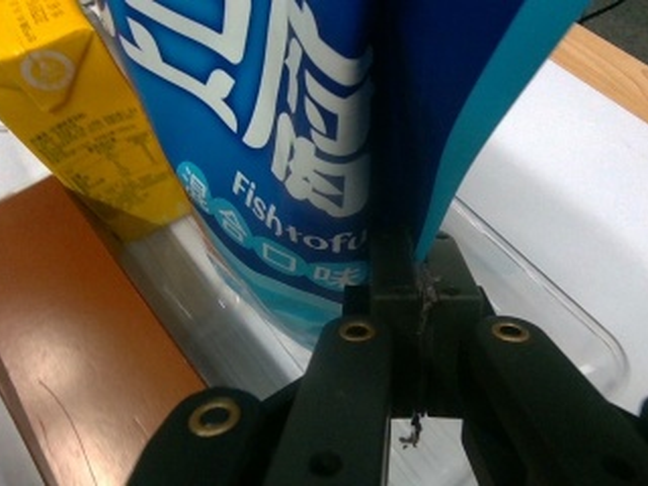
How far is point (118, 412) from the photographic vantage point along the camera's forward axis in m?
0.138

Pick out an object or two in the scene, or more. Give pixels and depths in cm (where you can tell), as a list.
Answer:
- pouch (290, 152)
- tray wall (541, 294): 21.0 cm

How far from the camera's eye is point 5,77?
143mm

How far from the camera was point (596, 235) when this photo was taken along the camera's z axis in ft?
0.731

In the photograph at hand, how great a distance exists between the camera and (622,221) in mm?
226

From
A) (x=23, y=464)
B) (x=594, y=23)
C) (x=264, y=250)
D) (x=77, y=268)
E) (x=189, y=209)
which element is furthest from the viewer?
(x=594, y=23)

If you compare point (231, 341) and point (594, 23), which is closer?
point (231, 341)

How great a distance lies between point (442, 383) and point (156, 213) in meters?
0.182

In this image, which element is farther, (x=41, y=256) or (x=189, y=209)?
(x=189, y=209)

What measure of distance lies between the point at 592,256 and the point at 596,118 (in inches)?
3.96

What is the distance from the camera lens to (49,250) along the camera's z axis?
0.549ft

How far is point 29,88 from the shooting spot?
0.149 metres

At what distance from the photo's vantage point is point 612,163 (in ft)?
0.801

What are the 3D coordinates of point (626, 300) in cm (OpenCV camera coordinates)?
(15.0, 2.9, 20.5)

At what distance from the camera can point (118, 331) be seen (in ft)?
0.495

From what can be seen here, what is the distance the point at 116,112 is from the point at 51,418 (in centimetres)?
10.7

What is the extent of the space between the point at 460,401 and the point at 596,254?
0.185 meters

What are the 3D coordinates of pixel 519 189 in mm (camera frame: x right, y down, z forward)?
(111, -30, 240)
